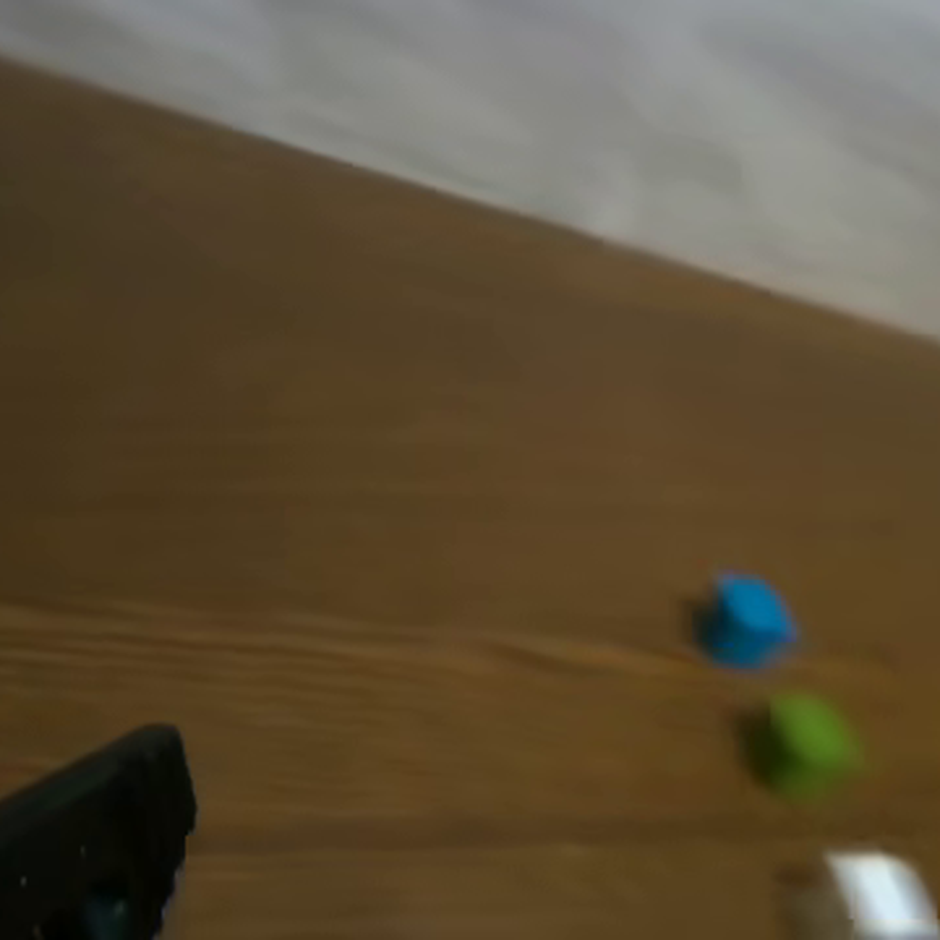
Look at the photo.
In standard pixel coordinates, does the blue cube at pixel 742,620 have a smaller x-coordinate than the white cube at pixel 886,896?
yes
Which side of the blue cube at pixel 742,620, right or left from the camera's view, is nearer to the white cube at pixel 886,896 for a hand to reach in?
right
